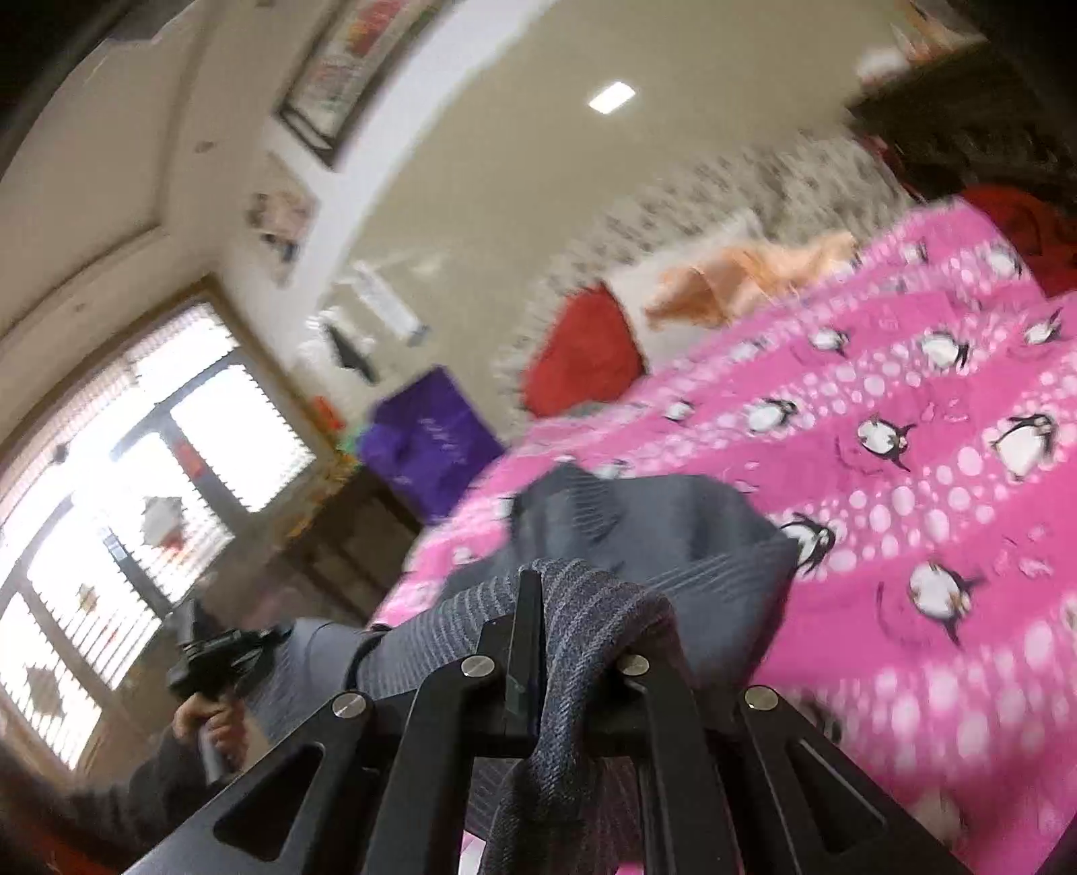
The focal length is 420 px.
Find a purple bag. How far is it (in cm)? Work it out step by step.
Location: (428, 445)
Endpoints: (390, 483), (468, 404)
Apparent size = sqrt((468 - 390)**2 + (483 - 404)**2) = 111 px
Physical size ~ 27.9 cm
Distance from the camera = focal length * physical size / apparent size = 420 * 27.9 / 111 = 105.6 cm
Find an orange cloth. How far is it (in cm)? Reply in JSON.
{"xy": [715, 290], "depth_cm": 65.2}
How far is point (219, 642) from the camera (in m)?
0.333
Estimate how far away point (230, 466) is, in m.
2.238
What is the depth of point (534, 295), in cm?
118.2
